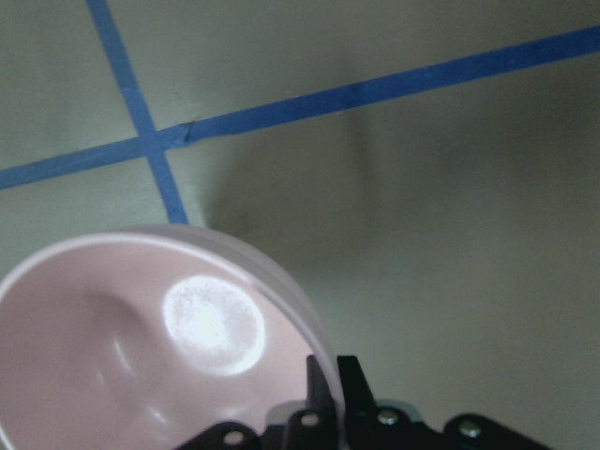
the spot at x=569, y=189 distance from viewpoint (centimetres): 19.5
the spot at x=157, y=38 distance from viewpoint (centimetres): 19.5
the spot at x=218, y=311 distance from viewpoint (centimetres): 19.6
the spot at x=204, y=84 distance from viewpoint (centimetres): 20.0
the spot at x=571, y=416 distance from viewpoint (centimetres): 23.8
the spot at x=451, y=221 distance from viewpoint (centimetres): 20.8
